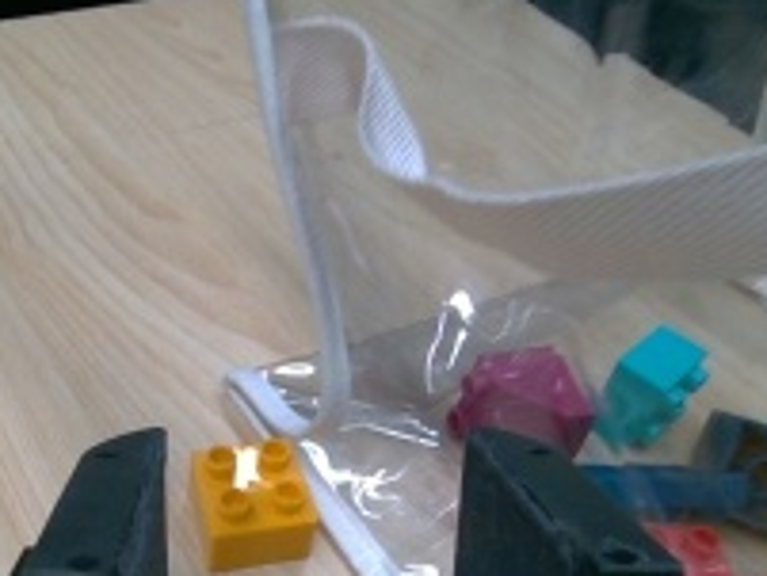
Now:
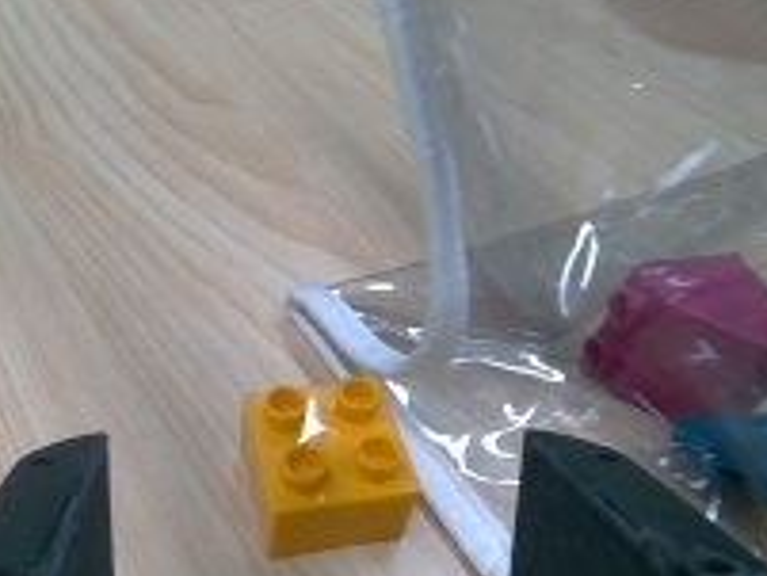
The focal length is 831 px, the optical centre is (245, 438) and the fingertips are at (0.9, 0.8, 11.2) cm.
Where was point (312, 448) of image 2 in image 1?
[241, 490]
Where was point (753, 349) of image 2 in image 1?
[566, 417]
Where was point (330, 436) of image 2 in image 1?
[254, 482]
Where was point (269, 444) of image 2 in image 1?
[209, 488]
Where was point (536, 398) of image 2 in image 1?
[410, 456]
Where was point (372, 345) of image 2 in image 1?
[286, 414]
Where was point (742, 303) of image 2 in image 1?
[557, 383]
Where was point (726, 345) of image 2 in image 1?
[546, 414]
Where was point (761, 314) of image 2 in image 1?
[571, 392]
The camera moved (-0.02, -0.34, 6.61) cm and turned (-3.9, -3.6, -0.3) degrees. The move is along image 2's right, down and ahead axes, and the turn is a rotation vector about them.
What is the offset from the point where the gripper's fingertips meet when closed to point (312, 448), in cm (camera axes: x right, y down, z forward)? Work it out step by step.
Match in image 1: (241, 490)
Lens distortion: small
With the camera's turn undone = (241, 490) rotated by (3.9, 3.6, 0.3) degrees = (293, 434)
Parallax in x = 293 - 312 = -19 px
Pixels from centre = 293 - 245 = 48 px
Depth = (focal length * move right - pixels from centre * move ahead) / parallax = (831 * (-0.02) - 48 * 6.61) / (-19) = (-16.62 - 317.28) / (-19) = -333.9 / (-19) = 17.6 cm
Right of the camera = (x - centre x) * depth / focal length = (312 - 245) * 17.6 / 831 = 1.4 cm
Down from the camera = (y - centre y) * depth / focal length = (448 - 438) * 17.6 / 831 = 0.2 cm
From the fingertips = (right, down, depth) - fingertips = (1.4, 0.2, 17.6) - (0.9, 0.8, 11.2) = (0.5, -0.6, 6.4) cm
Between the fingers? no
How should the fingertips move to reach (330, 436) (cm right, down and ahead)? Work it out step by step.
Match in image 1: (254, 482)
Lens distortion: small
With the camera's turn undone = (254, 482) rotated by (3.9, 3.6, 0.3) degrees = (306, 426)
Parallax in x = 306 - 330 = -24 px
Pixels from centre = 306 - 245 = 61 px
Depth = (focal length * move right - pixels from centre * move ahead) / parallax = (831 * (-0.02) - 61 * 6.61) / (-24) = (-16.62 - 403.21) / (-24) = -419.83 / (-24) = 17.5 cm
Right of the camera = (x - centre x) * depth / focal length = (330 - 245) * 17.5 / 831 = 1.8 cm
Down from the camera = (y - centre y) * depth / focal length = (436 - 438) * 17.5 / 831 = 0.0 cm
From the fingertips = (right, down, depth) - fingertips = (1.8, 0.0, 17.5) - (0.9, 0.8, 11.2) = (0.9, -0.8, 6.3) cm
Between the fingers? no
